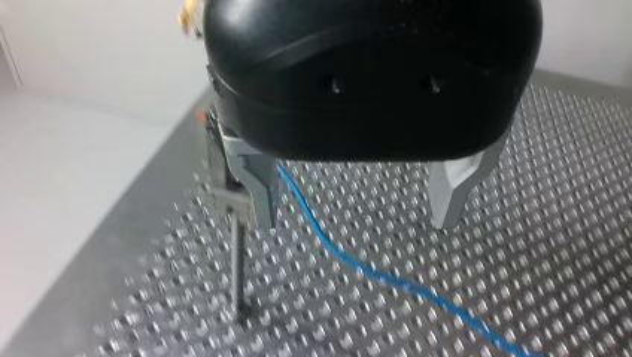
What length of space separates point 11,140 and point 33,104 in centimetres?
18.9

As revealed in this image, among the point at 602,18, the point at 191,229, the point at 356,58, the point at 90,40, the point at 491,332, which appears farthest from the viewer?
the point at 90,40

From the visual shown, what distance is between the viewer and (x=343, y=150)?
0.300 ft

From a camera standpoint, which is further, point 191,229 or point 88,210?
point 88,210

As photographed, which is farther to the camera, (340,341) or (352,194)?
(352,194)

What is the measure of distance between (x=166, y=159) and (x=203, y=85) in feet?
3.333

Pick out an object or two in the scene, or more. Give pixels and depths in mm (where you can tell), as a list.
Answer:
- cable [351,261]
- clip [237,252]: 282 mm

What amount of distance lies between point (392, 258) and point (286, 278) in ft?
0.306

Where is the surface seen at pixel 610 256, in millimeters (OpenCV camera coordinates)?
(267, 59, 419)

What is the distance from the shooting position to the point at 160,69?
1376mm

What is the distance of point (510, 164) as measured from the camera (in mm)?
502

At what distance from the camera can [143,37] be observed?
4.305 ft

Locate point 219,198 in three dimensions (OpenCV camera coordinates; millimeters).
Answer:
(-55, 3, 244)

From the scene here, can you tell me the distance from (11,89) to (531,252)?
1758 mm

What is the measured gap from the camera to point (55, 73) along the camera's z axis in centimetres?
149.2

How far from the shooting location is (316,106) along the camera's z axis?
82 millimetres

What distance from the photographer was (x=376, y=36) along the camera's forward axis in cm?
7.2

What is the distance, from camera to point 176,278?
1.127ft
